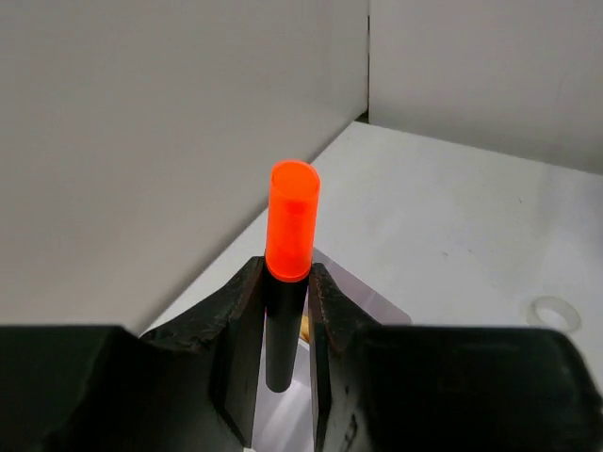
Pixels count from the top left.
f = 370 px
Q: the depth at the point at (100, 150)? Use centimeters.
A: Around 35.5 centimeters
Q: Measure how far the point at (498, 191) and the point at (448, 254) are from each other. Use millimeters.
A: Around 177 millimeters
